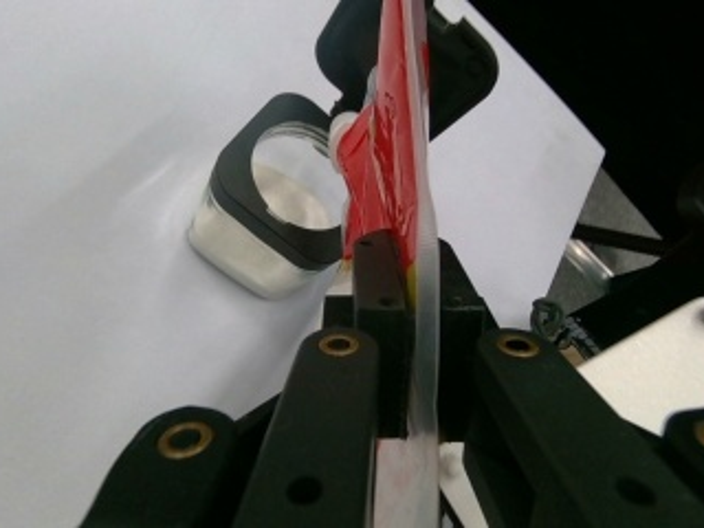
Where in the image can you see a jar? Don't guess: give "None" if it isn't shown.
(265,236)

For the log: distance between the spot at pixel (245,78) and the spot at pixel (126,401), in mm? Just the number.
219

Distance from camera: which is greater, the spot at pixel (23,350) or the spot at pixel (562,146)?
spot at pixel (562,146)

